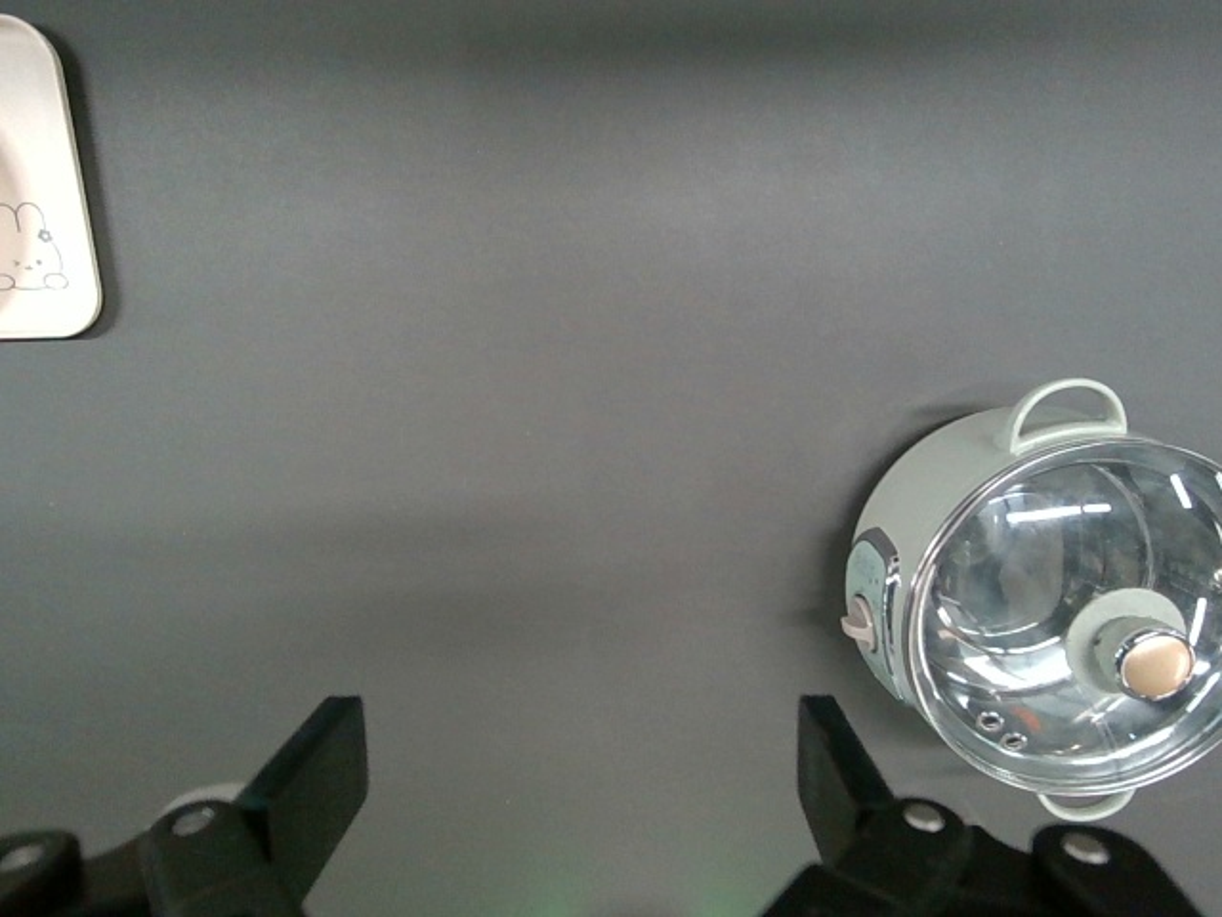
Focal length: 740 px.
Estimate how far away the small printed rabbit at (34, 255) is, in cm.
53.7
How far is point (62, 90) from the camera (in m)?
0.526
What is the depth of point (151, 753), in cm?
64.2
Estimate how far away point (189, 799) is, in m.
0.650
